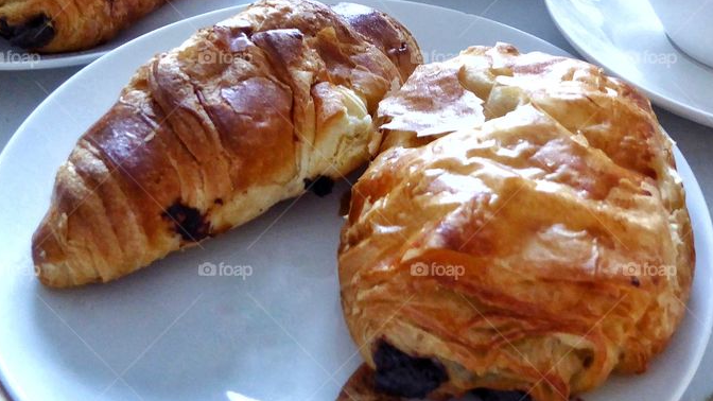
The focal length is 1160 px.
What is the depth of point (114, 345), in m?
0.34
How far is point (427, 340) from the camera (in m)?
0.32
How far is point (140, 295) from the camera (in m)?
0.35
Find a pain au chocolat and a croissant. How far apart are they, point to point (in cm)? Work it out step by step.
Pain au chocolat: at (511, 238), depth ≈ 31.8 cm
Croissant: at (220, 136), depth ≈ 35.9 cm
Gap in the image plane ≈ 9.1 cm
Depth gap = 35.9 - 31.8 = 4.1 cm
Distance = sqrt(gap in the image plane^2 + depth gap^2) = sqrt(9.1^2 + 4.1^2) = 10.0 cm
